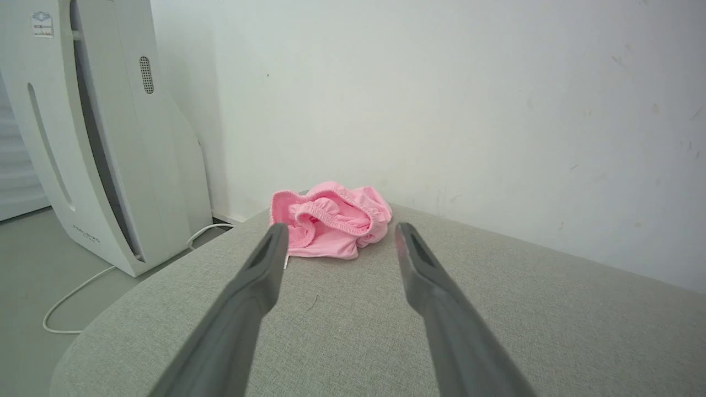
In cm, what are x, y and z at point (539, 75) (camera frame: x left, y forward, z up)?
(-36.5, 51.3, 26.7)

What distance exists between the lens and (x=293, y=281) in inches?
12.46

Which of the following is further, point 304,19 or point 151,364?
point 304,19

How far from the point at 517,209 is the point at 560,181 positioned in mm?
102

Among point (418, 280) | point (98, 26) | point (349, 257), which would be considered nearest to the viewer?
point (418, 280)

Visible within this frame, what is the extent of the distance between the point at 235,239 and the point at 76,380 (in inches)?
8.83

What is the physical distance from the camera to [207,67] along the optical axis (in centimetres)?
85.9

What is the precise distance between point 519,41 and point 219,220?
45.43 inches

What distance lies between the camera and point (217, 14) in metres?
0.773

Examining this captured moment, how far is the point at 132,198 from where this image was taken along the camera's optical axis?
2.397 feet

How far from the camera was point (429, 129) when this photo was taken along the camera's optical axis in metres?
0.639

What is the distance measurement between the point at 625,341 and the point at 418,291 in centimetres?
34.8

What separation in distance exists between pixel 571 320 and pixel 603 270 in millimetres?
194

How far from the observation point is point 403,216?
503 mm

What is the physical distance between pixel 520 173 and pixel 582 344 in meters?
0.418

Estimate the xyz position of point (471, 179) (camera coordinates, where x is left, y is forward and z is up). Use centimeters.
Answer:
(-28.3, 64.0, 7.6)

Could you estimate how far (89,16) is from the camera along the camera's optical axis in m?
0.532

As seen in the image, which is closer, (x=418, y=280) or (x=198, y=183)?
(x=418, y=280)

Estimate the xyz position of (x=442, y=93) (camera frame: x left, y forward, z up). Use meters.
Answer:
(-0.200, 0.599, 0.264)

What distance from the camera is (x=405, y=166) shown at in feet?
2.285

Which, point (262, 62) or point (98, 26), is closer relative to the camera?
point (98, 26)

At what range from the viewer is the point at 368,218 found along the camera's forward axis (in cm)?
35.9

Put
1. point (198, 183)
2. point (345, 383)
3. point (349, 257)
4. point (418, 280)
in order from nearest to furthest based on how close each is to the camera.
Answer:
point (418, 280) → point (345, 383) → point (349, 257) → point (198, 183)
